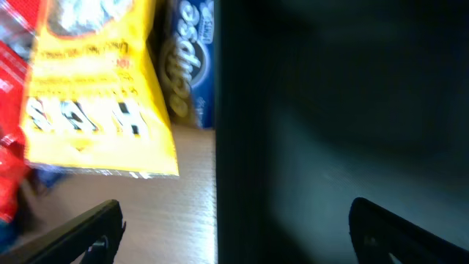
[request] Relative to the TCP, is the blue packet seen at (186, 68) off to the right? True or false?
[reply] false
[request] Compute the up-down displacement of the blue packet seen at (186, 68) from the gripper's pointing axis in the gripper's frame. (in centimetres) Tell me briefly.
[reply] Target offset 4.7 cm up.
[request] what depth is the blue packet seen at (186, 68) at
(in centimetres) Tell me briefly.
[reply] About 13.4 cm.
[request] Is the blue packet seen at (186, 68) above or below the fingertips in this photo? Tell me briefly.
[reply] In the photo, the blue packet seen at (186, 68) is above the fingertips.
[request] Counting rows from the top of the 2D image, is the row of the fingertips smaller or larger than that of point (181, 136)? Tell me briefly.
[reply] The row number is larger for the fingertips.
